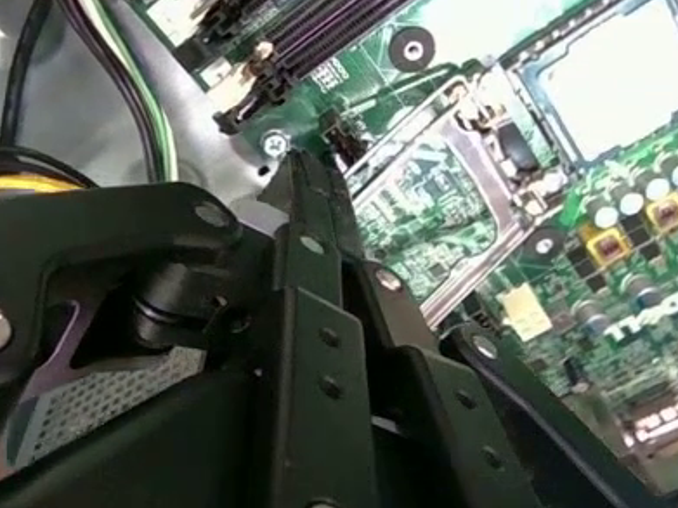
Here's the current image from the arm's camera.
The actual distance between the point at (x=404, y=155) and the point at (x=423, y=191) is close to 0.016 m.
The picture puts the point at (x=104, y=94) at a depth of 0.186 m.
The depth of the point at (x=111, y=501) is 0.062 m.
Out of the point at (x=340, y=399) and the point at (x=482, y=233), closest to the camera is the point at (x=340, y=399).
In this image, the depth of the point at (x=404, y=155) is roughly 0.191 m.
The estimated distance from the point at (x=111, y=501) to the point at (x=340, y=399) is 0.030 m.
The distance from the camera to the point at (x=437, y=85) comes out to 0.185 m.
